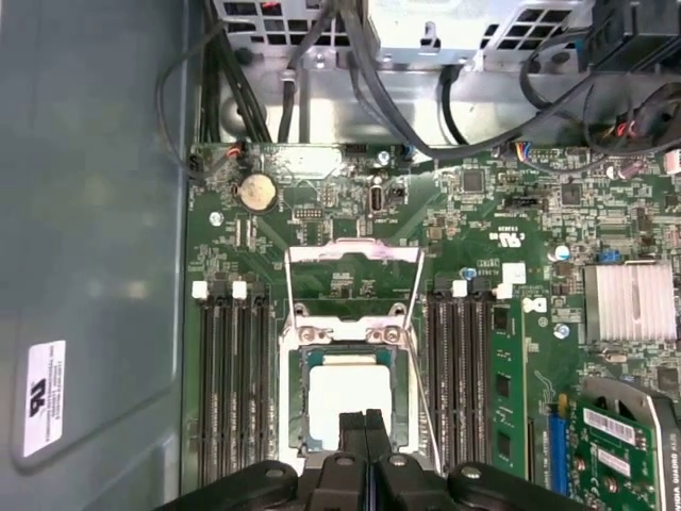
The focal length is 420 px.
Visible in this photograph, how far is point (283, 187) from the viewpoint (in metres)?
0.24

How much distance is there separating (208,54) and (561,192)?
227mm

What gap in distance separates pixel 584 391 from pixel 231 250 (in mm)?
199

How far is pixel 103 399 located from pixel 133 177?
0.09m

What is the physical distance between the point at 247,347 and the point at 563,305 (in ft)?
0.59

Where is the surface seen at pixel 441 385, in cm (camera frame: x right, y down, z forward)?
(5.6, 6.9, 23.0)

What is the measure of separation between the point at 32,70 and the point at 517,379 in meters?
0.23

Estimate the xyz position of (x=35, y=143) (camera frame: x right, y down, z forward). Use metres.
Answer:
(-0.085, -0.033, 0.118)

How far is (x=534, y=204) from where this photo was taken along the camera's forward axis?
0.23 m

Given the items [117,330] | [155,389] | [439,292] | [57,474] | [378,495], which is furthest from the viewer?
[439,292]

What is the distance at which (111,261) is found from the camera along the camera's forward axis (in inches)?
6.29

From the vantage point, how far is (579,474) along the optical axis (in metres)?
0.21

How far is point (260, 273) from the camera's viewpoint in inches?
9.26

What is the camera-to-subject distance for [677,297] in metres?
0.24

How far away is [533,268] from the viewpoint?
24.0 cm

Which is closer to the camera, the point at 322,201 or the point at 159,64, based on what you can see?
the point at 159,64

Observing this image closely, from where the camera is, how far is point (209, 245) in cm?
23.6

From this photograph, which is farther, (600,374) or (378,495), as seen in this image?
(600,374)

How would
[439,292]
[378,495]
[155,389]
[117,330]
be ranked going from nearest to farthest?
[378,495], [117,330], [155,389], [439,292]

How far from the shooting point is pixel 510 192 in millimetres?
244

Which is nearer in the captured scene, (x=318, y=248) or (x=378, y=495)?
(x=378, y=495)

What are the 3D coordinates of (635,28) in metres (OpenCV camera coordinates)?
(0.124, -0.097, 0.174)

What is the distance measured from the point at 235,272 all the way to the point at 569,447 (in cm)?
20.0
